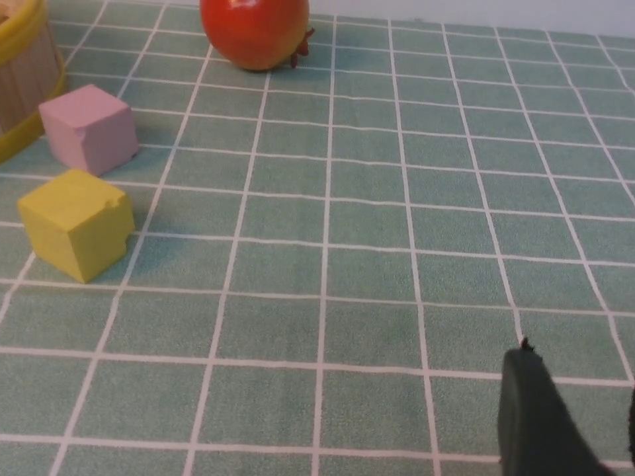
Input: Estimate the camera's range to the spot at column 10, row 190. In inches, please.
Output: 13.4
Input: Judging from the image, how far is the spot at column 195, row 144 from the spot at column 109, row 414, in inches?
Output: 7.5
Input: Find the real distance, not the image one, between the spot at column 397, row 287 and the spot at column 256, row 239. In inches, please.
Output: 3.1
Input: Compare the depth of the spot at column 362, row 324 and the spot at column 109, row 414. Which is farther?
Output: spot at column 362, row 324
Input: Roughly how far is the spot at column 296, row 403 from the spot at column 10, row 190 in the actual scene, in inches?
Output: 8.1
